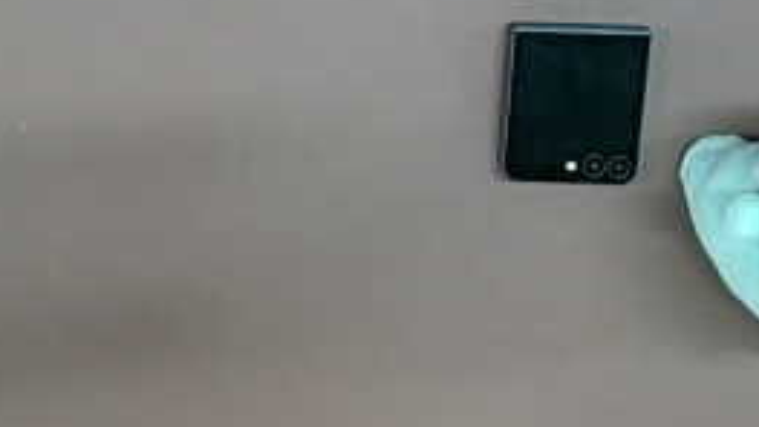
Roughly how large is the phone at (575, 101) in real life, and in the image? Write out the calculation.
Physical size ~ 8.2 cm
Edges: (570, 180), (580, 25)
Size in pixels = sqrt((580 - 570)**2 + (180 - 25)**2) = 155 px
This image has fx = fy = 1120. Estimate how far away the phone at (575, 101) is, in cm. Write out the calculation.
Depth = focal length * physical size / size in pixels = 1120 * 8.2 / 155 = 59.3 cm
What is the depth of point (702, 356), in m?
0.618
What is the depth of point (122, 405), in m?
0.640
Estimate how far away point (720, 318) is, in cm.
61.2
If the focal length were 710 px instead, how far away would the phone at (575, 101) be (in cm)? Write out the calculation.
Depth = focal length * physical size / size in pixels = 710 * 8.2 / 155 = 37.6 cm
